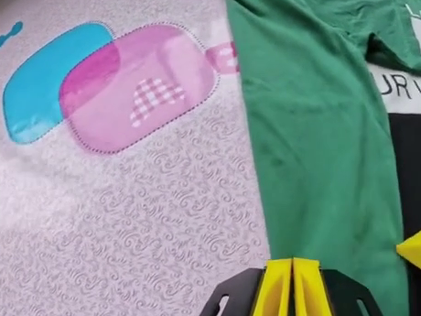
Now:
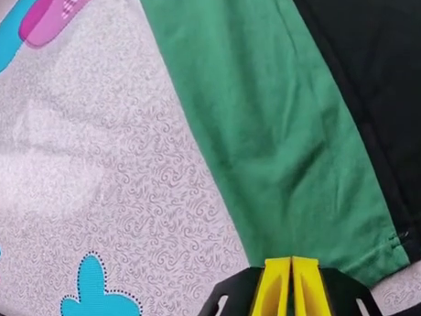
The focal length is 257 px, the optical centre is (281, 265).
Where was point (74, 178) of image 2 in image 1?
out of view
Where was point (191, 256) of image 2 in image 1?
out of view
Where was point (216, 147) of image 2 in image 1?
out of view
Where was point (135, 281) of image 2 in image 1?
out of view
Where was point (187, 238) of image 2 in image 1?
out of view
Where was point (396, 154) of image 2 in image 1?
out of view
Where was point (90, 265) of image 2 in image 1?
out of view
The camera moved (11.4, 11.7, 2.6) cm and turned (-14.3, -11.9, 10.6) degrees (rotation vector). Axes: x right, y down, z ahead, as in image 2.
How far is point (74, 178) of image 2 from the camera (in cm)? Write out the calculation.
Match in image 1: out of view, so can't triangulate
Depth by eye ≈ 15.7 cm
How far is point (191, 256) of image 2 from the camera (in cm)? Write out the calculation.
Match in image 1: out of view, so can't triangulate
Depth by eye ≈ 17.3 cm
